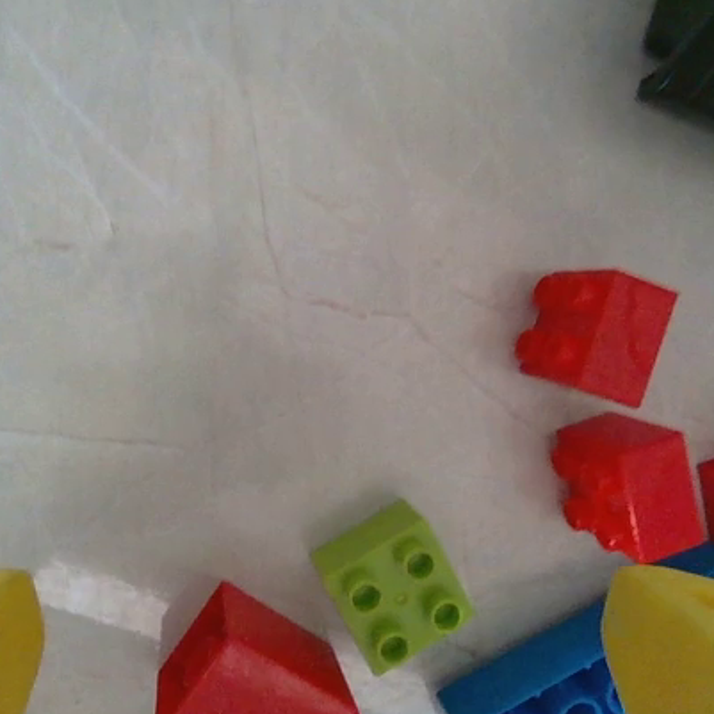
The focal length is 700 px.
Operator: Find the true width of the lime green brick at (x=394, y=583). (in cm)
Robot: approximately 3.1 cm
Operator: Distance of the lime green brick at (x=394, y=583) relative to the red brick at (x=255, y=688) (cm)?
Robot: approximately 4.3 cm
